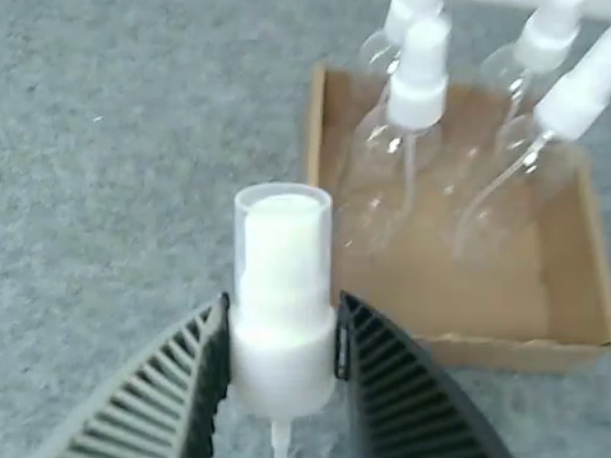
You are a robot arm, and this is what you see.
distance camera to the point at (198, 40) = 47 centimeters
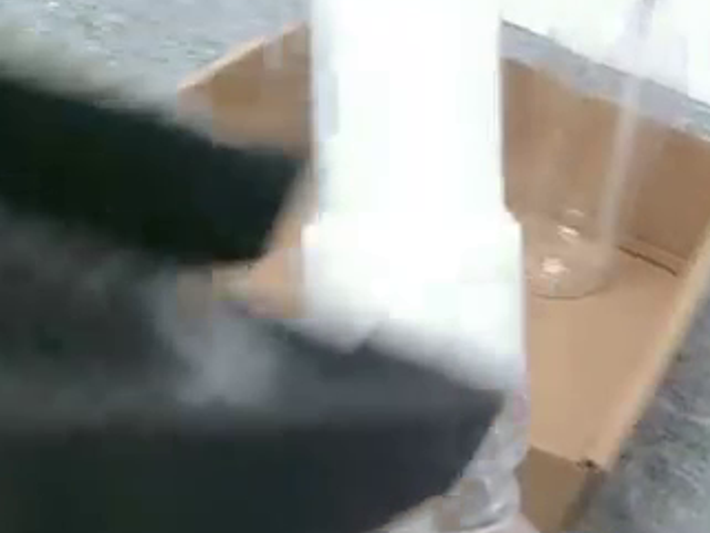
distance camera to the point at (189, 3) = 51 centimeters
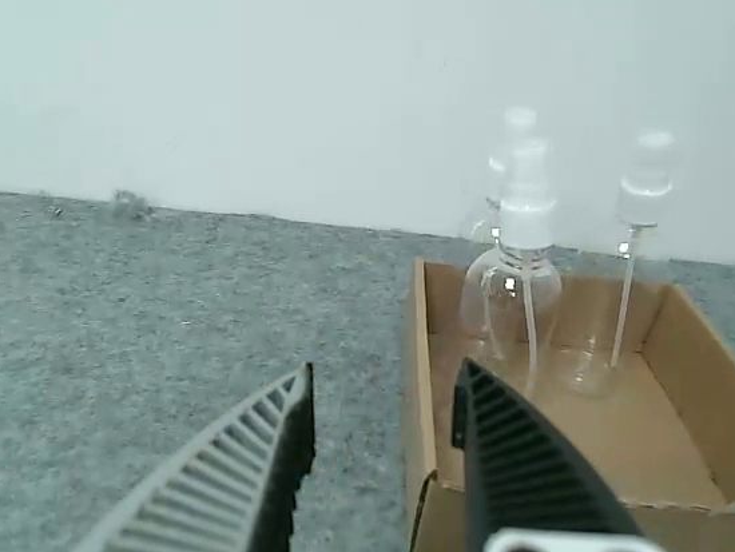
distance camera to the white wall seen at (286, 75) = 50 centimeters
